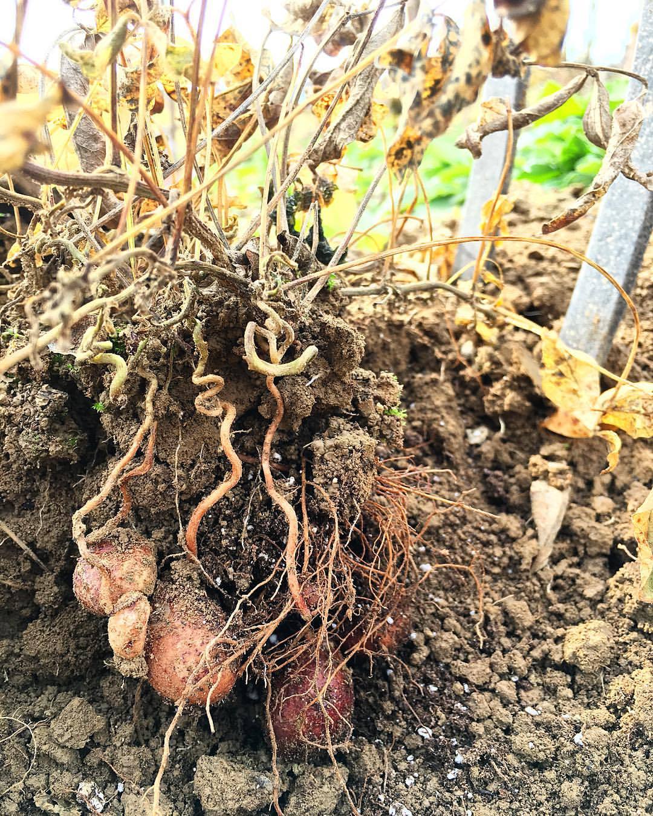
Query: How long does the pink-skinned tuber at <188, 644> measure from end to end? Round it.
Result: Approximately 2 inches.
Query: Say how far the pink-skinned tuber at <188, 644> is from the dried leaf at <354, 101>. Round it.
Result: That's roughly 8 inches.
